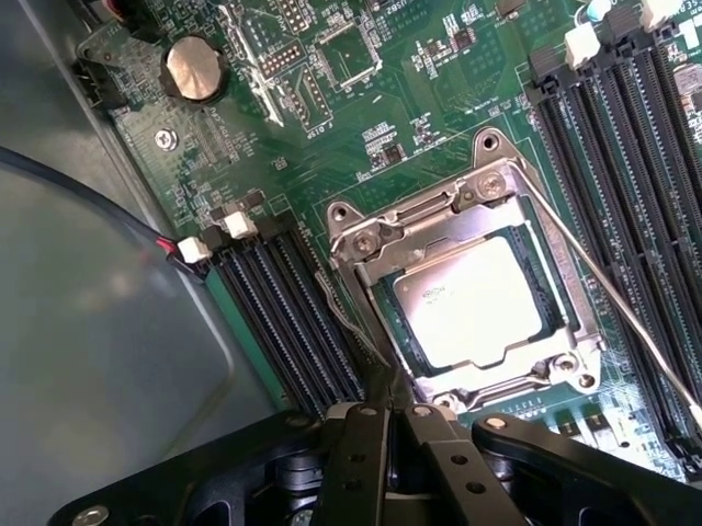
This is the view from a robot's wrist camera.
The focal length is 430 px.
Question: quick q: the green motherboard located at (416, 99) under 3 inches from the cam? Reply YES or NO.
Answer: NO

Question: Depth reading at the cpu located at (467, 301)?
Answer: 6.0 inches

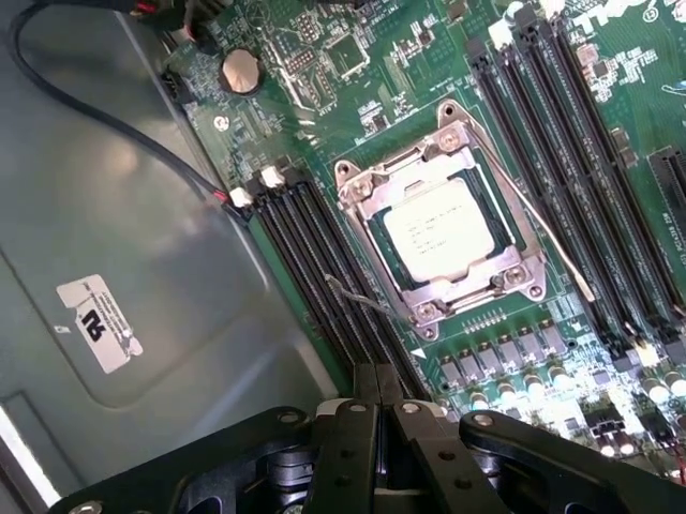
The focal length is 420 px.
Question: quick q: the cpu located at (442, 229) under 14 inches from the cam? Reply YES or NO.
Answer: YES

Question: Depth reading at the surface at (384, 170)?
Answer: 7.9 inches

